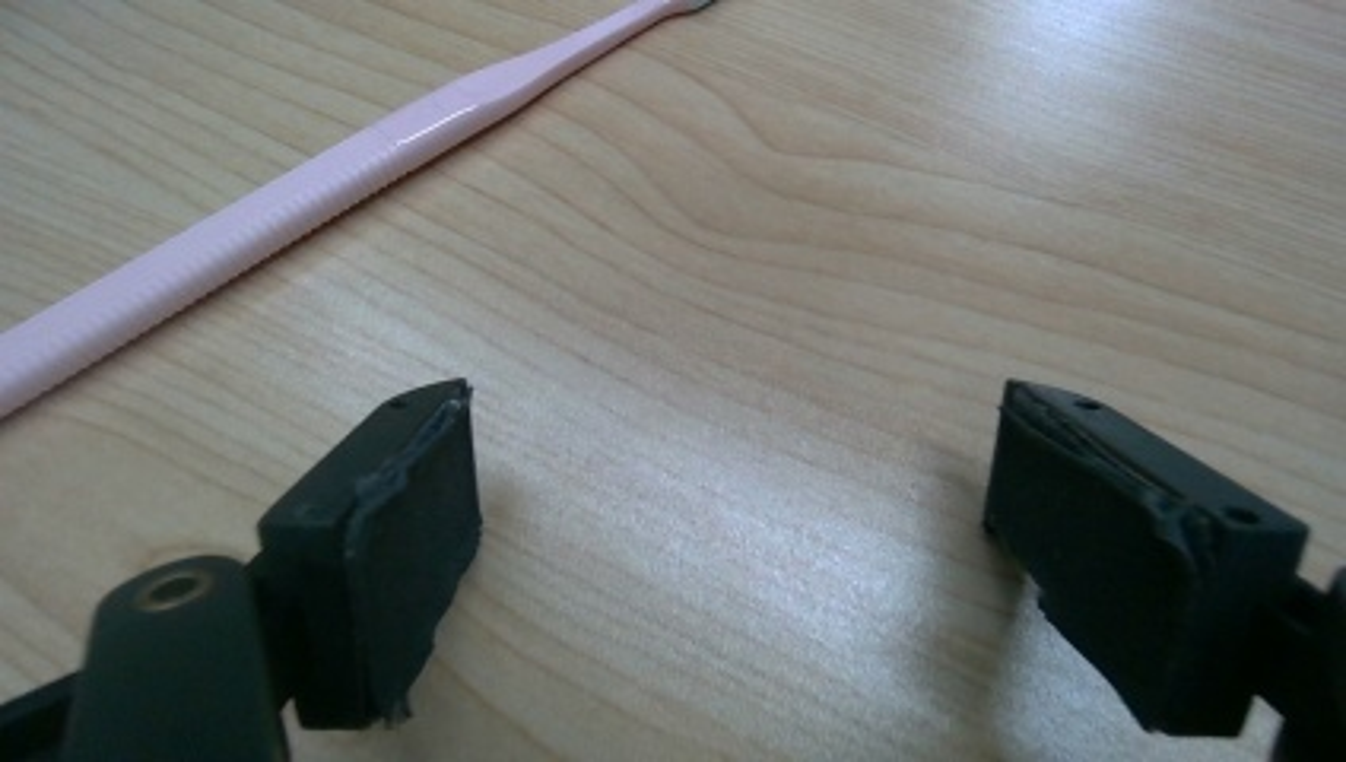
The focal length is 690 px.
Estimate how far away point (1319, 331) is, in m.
0.120
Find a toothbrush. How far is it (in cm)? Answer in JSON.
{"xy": [319, 176], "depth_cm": 13.0}
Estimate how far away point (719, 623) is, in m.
0.098
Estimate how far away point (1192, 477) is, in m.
0.065
